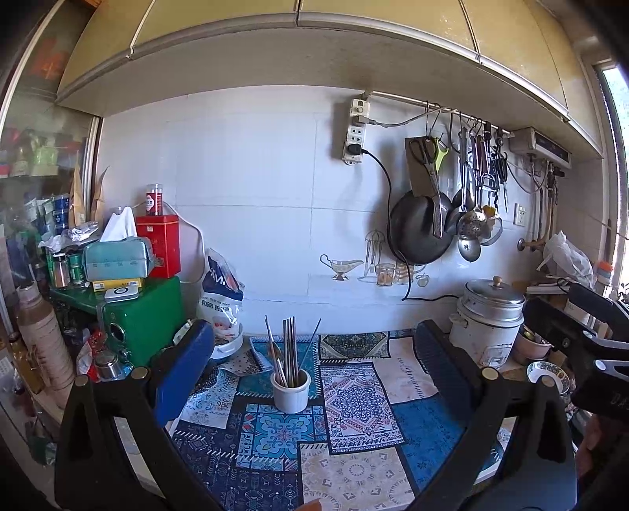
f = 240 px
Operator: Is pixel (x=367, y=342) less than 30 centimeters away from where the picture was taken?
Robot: No.
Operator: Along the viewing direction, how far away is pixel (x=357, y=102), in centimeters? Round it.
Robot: 59 centimeters.
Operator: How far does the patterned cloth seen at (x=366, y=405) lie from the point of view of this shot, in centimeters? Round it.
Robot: 53 centimeters.
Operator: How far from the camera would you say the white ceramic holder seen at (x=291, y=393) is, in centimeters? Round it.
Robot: 47 centimeters.
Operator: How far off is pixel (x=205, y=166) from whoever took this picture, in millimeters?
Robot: 658 millimeters.
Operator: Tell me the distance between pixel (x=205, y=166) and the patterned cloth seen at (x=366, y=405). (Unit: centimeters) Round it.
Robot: 82 centimeters.
